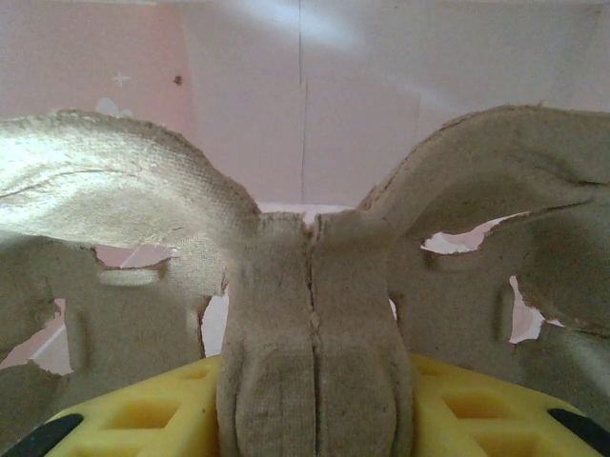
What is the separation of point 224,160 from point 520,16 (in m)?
0.176

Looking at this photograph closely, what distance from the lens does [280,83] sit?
0.209 metres

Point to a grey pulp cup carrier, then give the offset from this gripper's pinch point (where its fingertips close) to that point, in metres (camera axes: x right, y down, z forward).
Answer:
(314, 315), offset (0.000, -0.021, -0.030)

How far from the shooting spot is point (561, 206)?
7.9 centimetres

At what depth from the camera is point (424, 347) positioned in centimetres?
9.3

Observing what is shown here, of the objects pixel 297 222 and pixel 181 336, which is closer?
pixel 297 222

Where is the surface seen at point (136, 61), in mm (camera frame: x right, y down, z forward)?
(-100, -97, 215)

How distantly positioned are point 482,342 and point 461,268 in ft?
0.070

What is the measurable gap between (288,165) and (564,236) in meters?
0.160

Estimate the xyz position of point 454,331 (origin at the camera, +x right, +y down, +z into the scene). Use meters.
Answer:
(0.037, 0.026, 0.094)

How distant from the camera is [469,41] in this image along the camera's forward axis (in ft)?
0.622

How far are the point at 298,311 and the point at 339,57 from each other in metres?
0.175

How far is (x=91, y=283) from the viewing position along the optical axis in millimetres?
92

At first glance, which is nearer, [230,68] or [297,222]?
[297,222]

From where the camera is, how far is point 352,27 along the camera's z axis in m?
0.194

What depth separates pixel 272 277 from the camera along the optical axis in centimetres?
6.5

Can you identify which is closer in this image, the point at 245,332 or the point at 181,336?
the point at 245,332

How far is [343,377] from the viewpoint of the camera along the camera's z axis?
0.195ft
